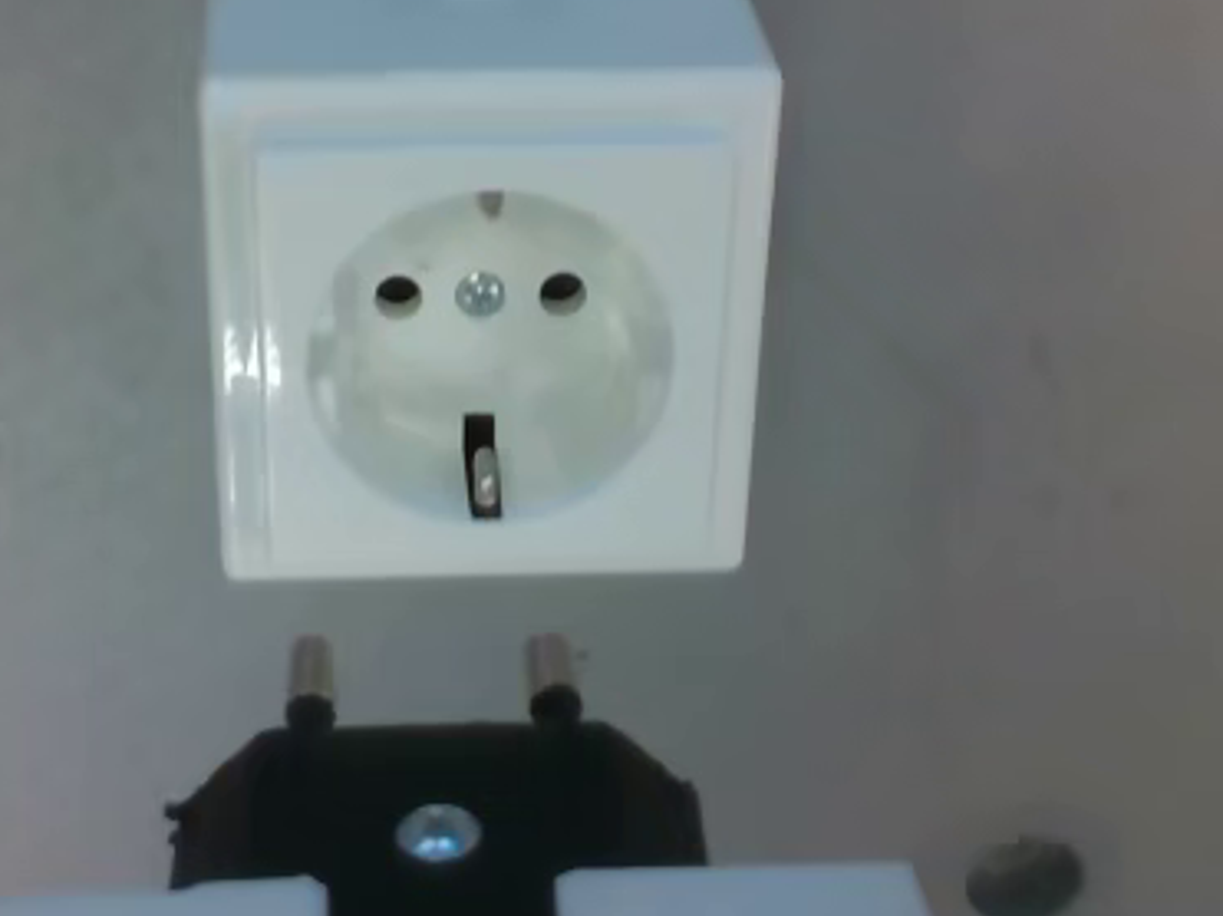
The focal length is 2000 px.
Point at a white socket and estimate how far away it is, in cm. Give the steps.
Pixel: (492, 163)
Endpoints: (208, 267), (761, 258)
Size in the image = sqrt((761 - 208)^2 + (267 - 258)^2) = 553 px
Actual size: about 5.9 cm
Distance from the camera = focal length * actual size / size in the image = 2000 * 5.9 / 553 = 21.3 cm
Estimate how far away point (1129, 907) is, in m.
0.31
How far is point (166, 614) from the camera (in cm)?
28.9
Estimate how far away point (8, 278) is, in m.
0.27
